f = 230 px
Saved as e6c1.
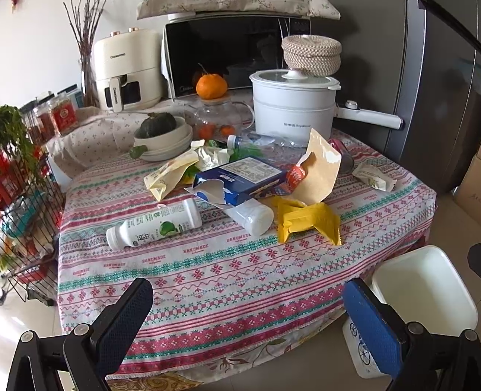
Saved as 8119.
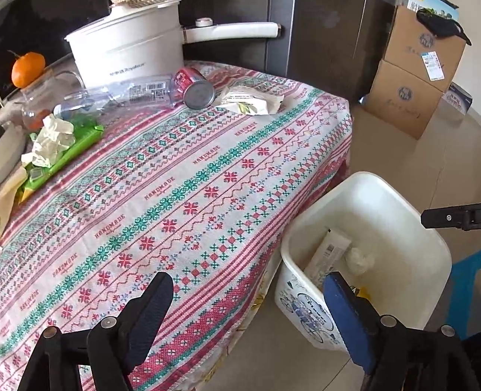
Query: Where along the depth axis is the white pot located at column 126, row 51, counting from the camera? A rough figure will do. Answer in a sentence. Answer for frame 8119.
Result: I'd say 0.29 m.
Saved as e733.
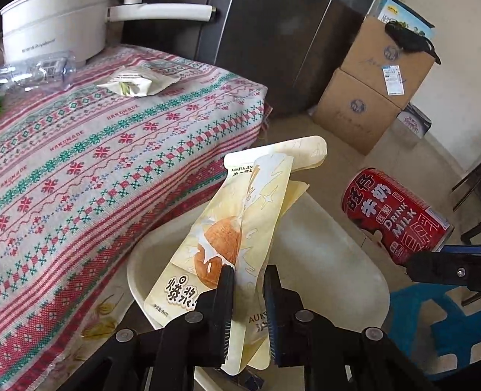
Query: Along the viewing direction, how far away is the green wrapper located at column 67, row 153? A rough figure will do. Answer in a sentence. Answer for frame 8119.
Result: Its depth is about 0.27 m.
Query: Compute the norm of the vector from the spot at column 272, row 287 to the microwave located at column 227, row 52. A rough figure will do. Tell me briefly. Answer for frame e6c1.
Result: Just about 0.62 m.
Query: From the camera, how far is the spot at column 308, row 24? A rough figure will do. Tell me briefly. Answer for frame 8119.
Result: Roughly 0.42 m from the viewpoint.
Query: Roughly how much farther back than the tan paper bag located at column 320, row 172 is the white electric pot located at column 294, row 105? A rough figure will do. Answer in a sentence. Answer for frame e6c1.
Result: The white electric pot located at column 294, row 105 is farther by 0.09 m.
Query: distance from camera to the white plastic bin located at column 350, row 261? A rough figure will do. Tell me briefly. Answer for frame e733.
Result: 0.26 m.
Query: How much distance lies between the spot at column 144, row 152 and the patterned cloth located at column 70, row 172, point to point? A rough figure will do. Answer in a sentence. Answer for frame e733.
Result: It comes to 0.07 m.
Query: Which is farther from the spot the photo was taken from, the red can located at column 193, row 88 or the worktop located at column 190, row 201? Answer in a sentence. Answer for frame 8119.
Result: My answer is the red can.
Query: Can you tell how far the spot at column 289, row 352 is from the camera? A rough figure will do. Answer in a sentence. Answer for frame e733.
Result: The camera is 0.06 m from the spot at column 289, row 352.
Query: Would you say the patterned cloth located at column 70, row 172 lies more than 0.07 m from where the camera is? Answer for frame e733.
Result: Yes
